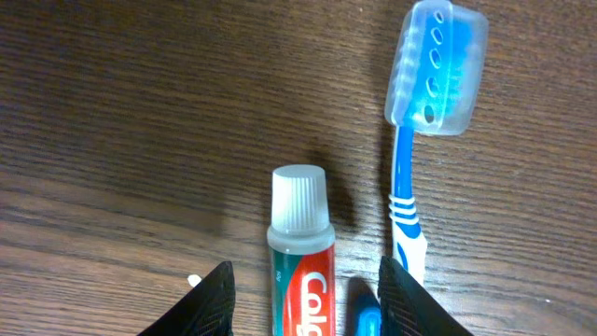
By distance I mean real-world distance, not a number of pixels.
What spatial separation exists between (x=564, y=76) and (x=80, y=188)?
174 mm

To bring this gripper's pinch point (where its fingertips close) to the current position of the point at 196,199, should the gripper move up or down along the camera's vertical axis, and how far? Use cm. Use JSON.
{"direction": "up", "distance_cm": 2.3}

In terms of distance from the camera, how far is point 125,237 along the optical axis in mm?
110

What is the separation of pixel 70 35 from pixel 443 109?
11.8cm

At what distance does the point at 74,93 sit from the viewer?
10.0 centimetres

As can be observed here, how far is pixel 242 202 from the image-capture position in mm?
109

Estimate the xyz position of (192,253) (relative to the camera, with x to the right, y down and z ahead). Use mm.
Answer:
(-38, 32, 112)

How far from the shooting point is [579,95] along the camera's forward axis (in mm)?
106

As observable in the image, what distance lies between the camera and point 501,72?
10.3cm

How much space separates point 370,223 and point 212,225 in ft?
0.191

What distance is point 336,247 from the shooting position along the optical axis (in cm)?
11.4

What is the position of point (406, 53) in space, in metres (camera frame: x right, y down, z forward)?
(0.033, -0.034, 0.090)

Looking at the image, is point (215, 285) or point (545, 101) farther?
point (545, 101)

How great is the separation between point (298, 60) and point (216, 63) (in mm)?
27

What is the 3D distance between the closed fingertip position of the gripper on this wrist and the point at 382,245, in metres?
0.039

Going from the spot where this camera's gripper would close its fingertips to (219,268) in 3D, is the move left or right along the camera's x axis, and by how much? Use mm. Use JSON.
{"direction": "left", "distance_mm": 21}

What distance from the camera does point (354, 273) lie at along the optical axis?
0.381ft

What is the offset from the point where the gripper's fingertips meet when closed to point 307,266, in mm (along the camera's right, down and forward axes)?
(4, -5, -5)

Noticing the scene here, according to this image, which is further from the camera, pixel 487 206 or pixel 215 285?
pixel 487 206

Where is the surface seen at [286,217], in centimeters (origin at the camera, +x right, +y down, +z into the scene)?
(-0.3, 1.5, 9.1)

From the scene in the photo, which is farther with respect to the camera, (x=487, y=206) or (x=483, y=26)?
(x=487, y=206)

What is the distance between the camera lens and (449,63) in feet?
0.277

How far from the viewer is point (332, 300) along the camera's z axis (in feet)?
0.324

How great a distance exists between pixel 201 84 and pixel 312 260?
67 millimetres
